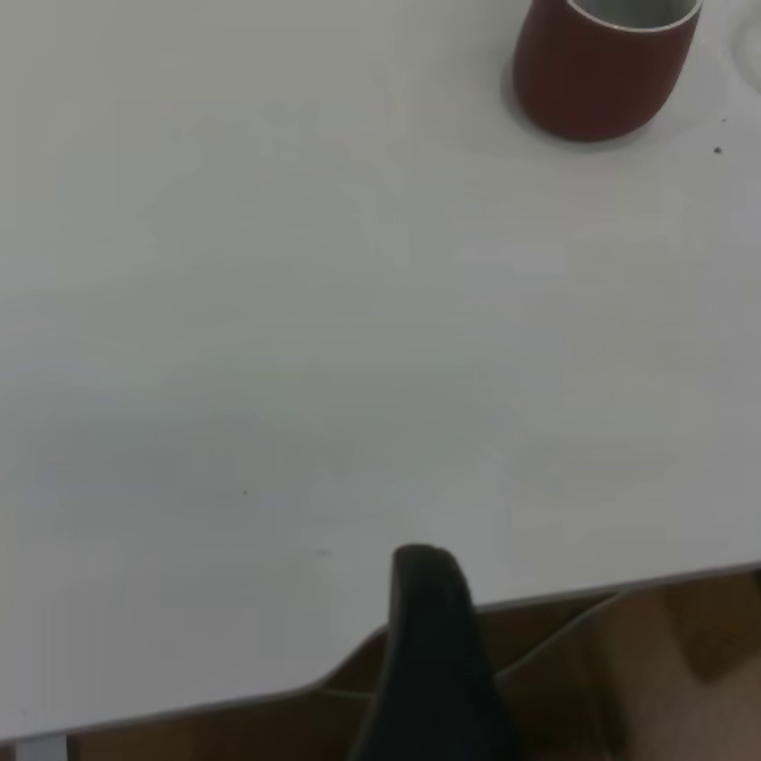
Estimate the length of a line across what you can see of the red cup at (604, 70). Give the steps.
Actual size: about 9.0 cm
Opposite edges: (512, 70), (680, 70)
Size in pixels = 680 - 512 = 168 px
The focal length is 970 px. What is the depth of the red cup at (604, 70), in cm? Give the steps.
Depth = focal length * actual size / size in pixels = 970 * 9.0 / 168 = 52.0 cm
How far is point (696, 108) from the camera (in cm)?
58.3
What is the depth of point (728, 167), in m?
0.565
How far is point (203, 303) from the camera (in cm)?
52.0
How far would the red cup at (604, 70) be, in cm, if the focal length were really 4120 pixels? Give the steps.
Depth = focal length * actual size / size in pixels = 4120 * 9.0 / 168 = 220.7 cm
